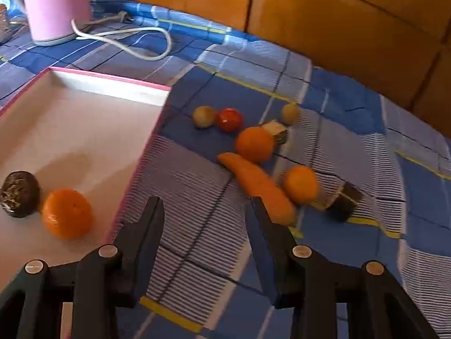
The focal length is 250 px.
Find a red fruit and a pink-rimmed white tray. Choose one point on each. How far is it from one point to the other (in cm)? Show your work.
Red fruit: at (230, 119), depth ~ 28.9 cm
Pink-rimmed white tray: at (111, 86), depth ~ 30.1 cm
Difference across the image ~ 15.4 cm
Depth difference = 30.1 - 28.9 = 1.2 cm
Total distance = sqrt(difference across the image**2 + depth difference**2) = sqrt(15.4**2 + 1.2**2) = 15.4 cm
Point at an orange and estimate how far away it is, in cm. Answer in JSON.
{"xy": [68, 214], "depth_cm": 15.9}
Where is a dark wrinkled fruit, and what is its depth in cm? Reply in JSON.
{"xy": [19, 193], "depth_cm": 16.9}
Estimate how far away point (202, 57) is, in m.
0.407
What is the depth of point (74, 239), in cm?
17.4
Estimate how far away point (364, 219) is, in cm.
22.0
